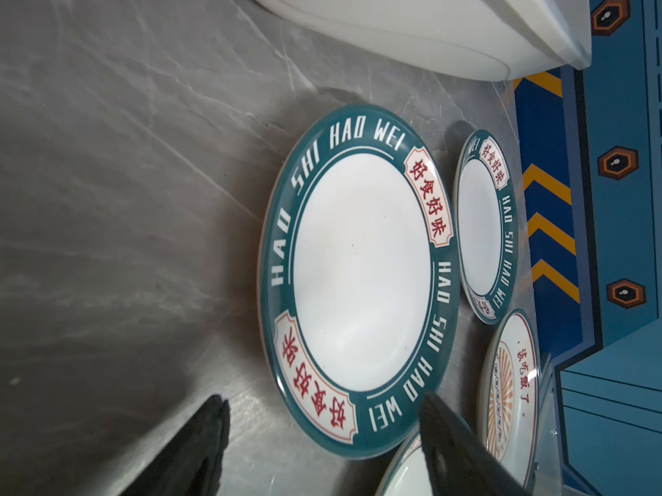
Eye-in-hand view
Nudging the small lettered plate at (507, 389) so it sits further from the image's vertical centre line means moving it which way, left or right? Return JSON.
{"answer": "right"}
If the small lettered plate at (507, 389) were pushed directly toward the centre of the photo, which way would it move in the image, right or left? Return JSON.
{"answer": "left"}
